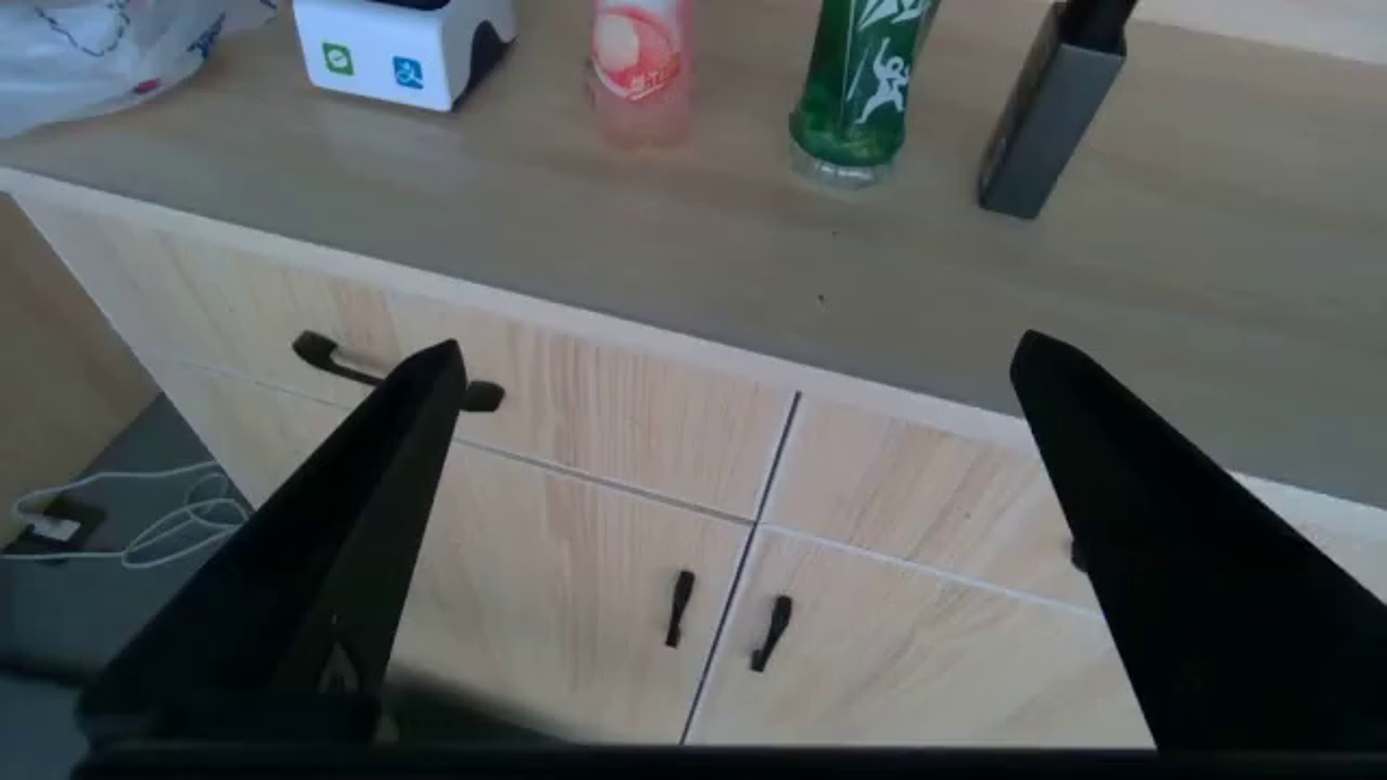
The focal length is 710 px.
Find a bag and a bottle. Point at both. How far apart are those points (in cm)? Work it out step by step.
Bag: at (94, 53), depth ≈ 37.4 cm
Bottle: at (642, 63), depth ≈ 37.9 cm
Gap across the image ≈ 28.9 cm
Depth gap = 37.9 - 37.4 = 0.5 cm
Total distance = sqrt(gap across the image^2 + depth gap^2) = sqrt(28.9^2 + 0.5^2) = 28.9 cm
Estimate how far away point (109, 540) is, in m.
1.30
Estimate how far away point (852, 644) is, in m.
0.53
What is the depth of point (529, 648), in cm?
73.2
